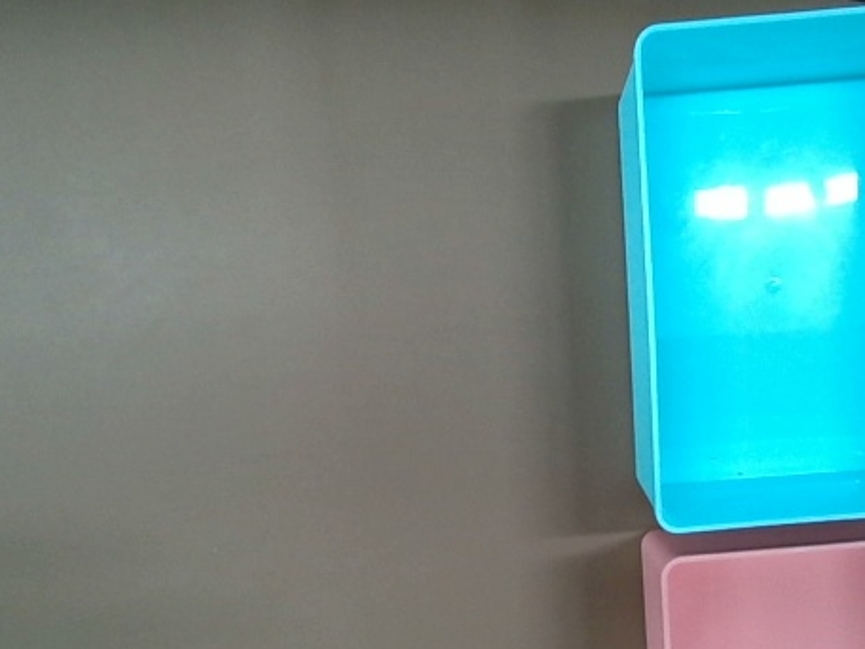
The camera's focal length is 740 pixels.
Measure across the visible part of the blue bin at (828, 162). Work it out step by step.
True size ~ 32.2 cm
Edges: (822, 12), (847, 516)
Apparent size = sqrt((847 - 822)**2 + (516 - 12)**2) = 505 px
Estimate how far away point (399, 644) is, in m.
0.600
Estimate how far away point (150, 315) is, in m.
0.573
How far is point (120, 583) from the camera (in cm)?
59.9
